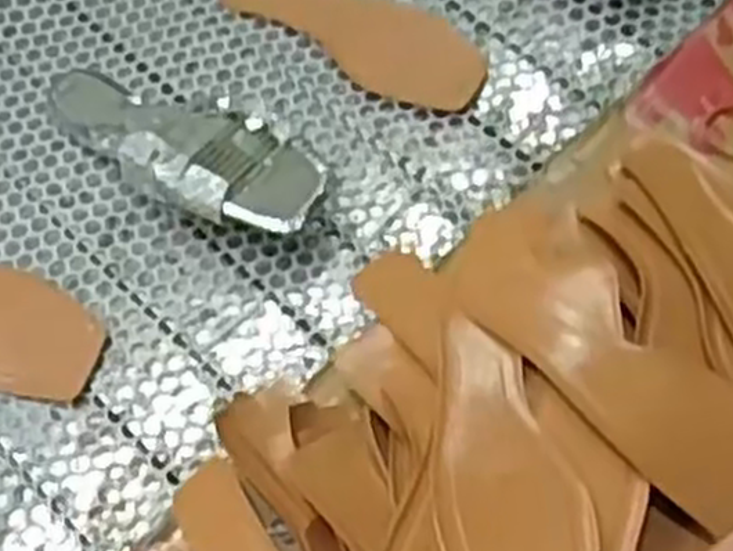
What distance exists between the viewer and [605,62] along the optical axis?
80.1 cm

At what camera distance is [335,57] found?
2.680ft

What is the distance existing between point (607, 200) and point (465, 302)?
0.413ft

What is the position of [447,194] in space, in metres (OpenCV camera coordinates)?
(0.055, -0.054, 0.757)

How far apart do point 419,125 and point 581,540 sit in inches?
13.69

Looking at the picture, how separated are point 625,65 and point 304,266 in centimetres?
27.1

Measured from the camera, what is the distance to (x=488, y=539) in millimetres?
547

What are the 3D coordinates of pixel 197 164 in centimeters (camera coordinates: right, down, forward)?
(-10.9, -7.0, 71.3)

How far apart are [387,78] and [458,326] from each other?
24.6 cm

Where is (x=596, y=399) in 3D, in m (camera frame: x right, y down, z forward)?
(0.124, 0.067, 0.589)

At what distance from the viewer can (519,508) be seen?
0.55m

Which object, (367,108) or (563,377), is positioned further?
(367,108)

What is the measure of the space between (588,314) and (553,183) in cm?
12.7

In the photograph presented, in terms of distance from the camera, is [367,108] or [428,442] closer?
[428,442]

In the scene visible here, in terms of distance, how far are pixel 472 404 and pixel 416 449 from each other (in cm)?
3.9

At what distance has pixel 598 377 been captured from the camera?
0.60 metres

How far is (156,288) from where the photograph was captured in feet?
2.41

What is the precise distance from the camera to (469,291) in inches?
25.58

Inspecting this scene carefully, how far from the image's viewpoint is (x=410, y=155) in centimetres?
77.6

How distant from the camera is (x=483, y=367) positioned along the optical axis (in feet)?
1.99
